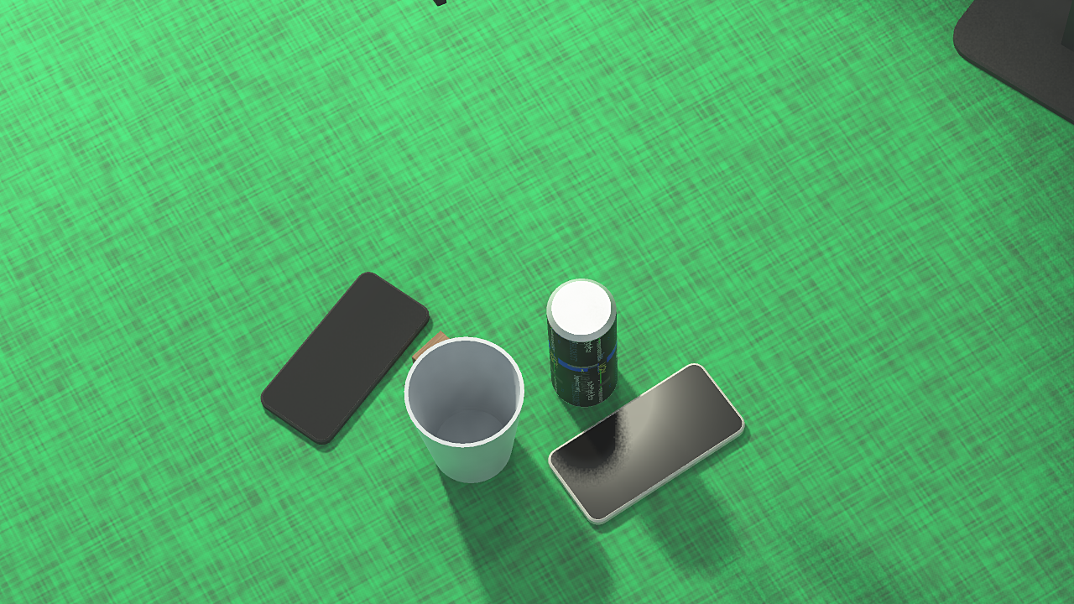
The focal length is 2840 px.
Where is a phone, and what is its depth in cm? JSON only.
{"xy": [345, 357], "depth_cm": 227.5}
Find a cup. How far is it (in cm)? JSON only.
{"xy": [466, 406], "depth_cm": 225.1}
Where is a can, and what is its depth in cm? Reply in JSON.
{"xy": [582, 342], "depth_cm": 214.2}
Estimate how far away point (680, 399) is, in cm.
225.0
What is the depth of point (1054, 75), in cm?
236.1
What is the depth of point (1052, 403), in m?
2.247
